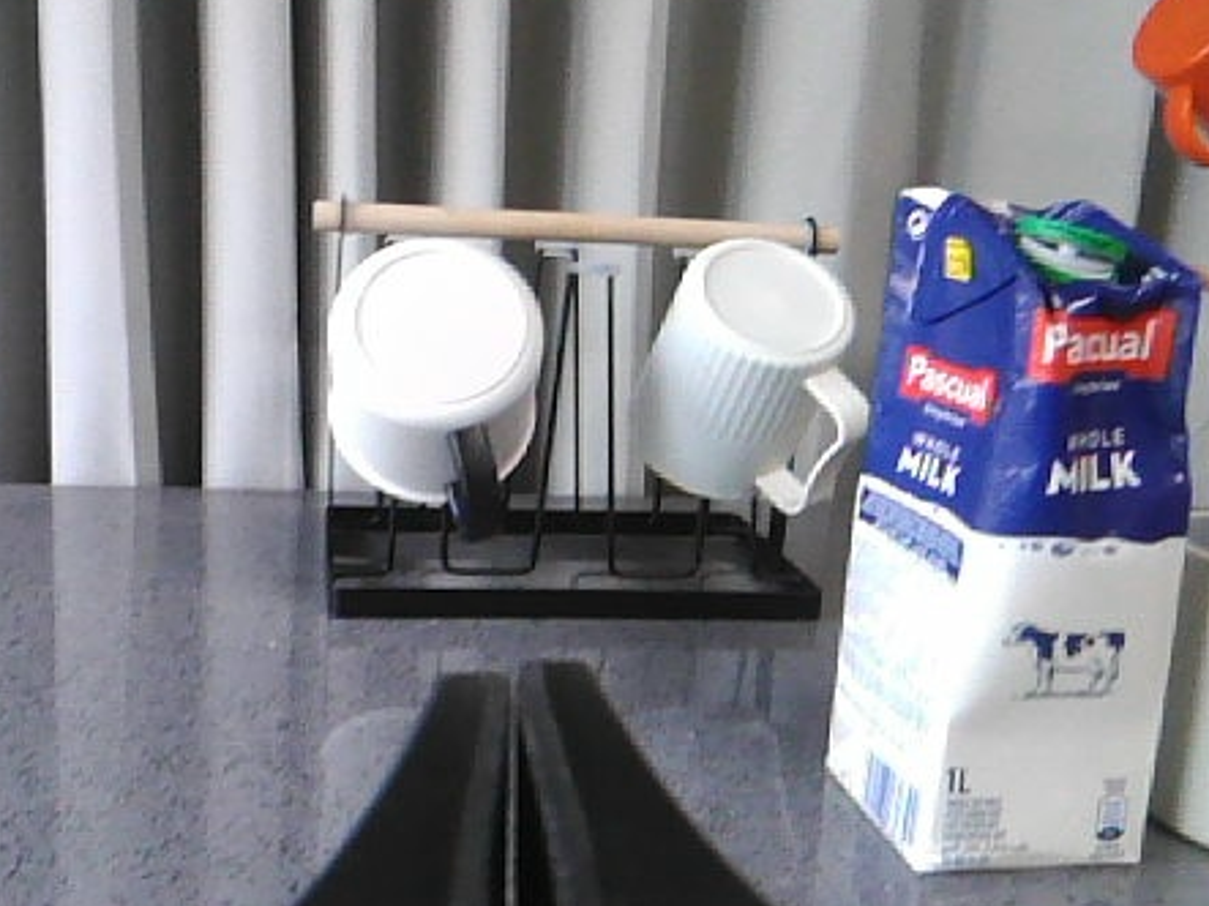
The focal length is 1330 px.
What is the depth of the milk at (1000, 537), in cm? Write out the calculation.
True size ≈ 9.8 cm
Endpoints: (852, 520), (1182, 558)
Apparent size = sqrt((1182 - 852)^2 + (558 - 520)^2) = 332 px
Depth = focal length * true size / apparent size = 1330 * 9.8 / 332 = 39.3 cm
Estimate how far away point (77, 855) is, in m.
0.396
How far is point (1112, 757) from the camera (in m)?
0.405
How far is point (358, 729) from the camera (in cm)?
48.1
